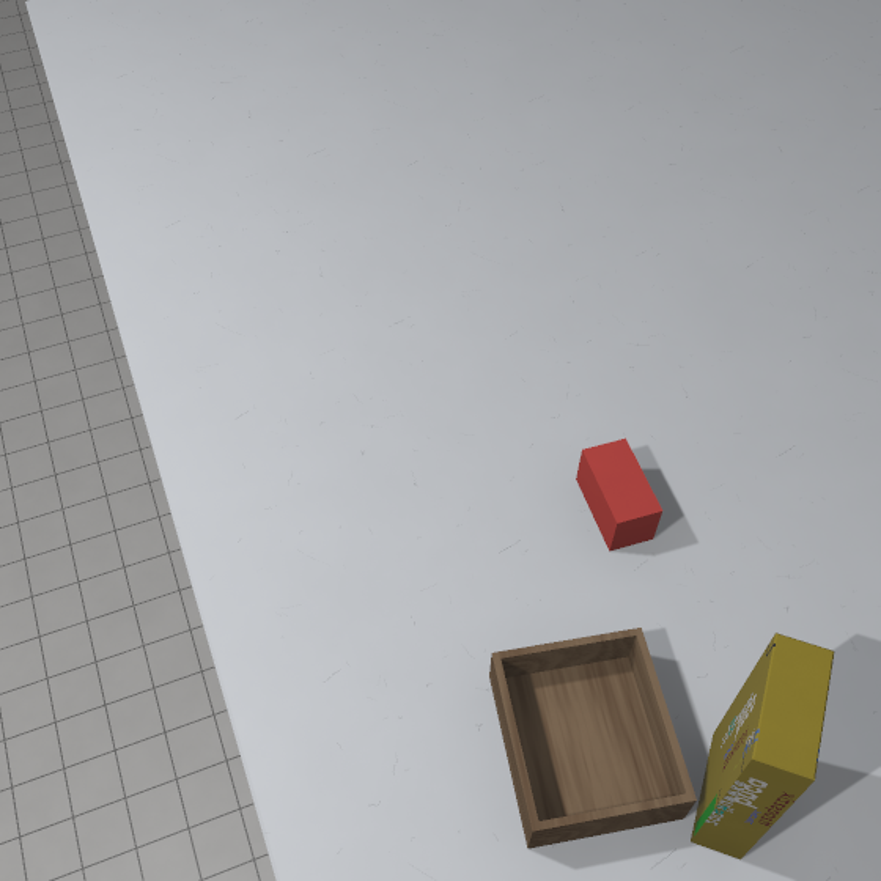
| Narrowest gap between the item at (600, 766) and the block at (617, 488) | 67 millimetres |
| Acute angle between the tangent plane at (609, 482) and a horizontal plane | 1 deg |
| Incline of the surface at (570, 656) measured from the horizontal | 90 deg |
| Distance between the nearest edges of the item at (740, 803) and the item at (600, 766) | 5 millimetres |
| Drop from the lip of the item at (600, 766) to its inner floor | 29 millimetres |
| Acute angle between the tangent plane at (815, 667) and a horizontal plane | 0 deg |
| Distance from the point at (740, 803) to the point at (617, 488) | 208 millimetres |
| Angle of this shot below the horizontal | 55 deg |
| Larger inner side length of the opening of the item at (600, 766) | 88 millimetres |
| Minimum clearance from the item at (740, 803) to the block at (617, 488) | 124 millimetres |
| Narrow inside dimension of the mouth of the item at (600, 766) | 77 millimetres |
